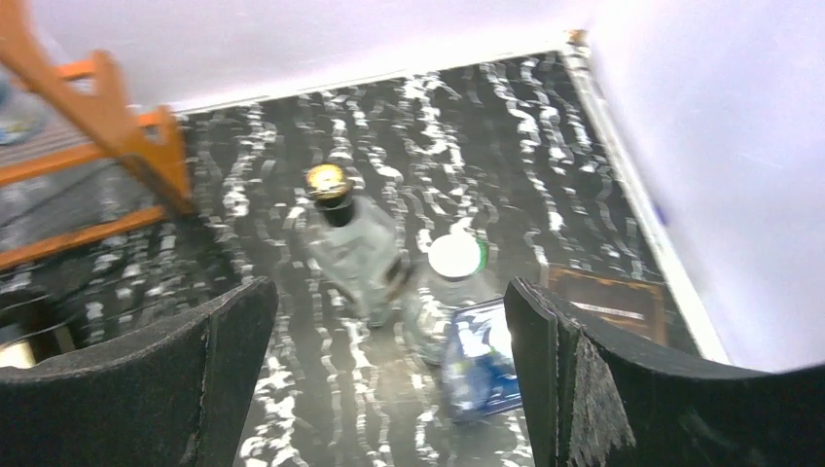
Is the bottle at (350,237) sitting left or right of the fingertips?
[1] right
[2] left

[2] left

Quick check: fingertips to the bottle at (350,237), along the approach axis, how far?
[1] 0.130 metres
[2] 0.186 metres

[1] 0.130 metres

